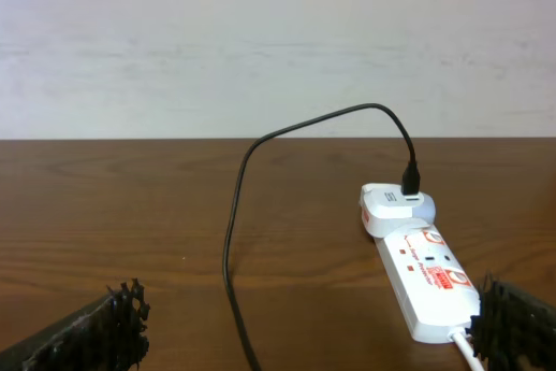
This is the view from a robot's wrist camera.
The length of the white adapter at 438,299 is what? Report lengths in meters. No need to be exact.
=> About 0.15 m.
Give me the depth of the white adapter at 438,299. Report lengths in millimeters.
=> Approximately 279 mm.
